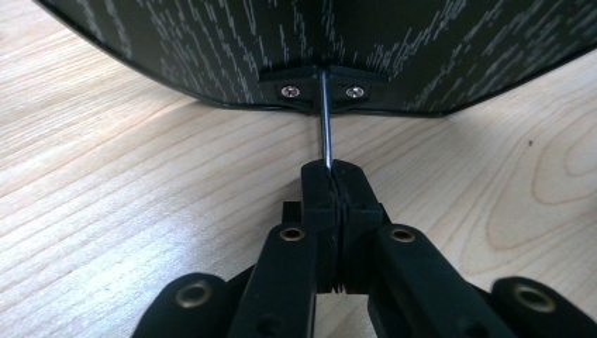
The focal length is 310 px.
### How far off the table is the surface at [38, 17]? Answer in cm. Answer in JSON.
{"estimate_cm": 0.0}

